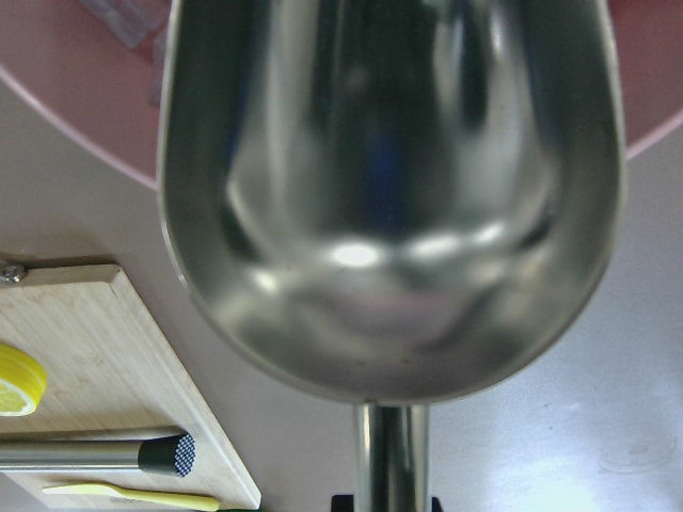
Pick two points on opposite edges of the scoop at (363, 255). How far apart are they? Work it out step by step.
True span ≈ 11.0 cm
Edge pixels: (173, 255), (609, 255)
Span in the image = 609 − 173 = 436 px
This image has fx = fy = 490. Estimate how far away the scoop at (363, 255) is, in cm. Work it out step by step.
Distance from the camera = focal length × true span / span in the image = 490 × 11.0 / 436 = 12.4 cm
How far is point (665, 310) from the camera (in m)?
0.296
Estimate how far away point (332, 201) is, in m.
0.122
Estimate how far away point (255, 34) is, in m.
0.115
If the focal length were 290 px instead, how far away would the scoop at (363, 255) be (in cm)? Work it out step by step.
Distance from the camera = focal length × true span / span in the image = 290 × 11.0 / 436 = 7.3 cm
